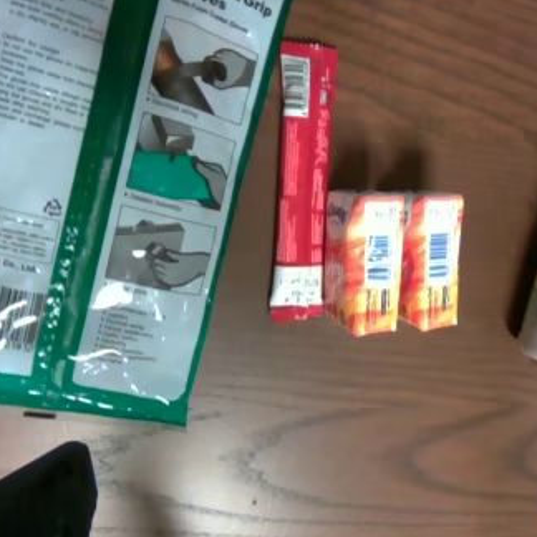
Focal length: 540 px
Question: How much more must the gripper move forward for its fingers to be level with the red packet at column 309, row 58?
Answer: 247 mm

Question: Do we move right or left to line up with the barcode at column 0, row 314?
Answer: left

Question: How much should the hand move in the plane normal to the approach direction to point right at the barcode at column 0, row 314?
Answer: 156 mm to the left, 59 mm down

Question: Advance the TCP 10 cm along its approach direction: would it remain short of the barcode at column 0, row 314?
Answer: yes

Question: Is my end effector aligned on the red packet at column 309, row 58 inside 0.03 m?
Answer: no

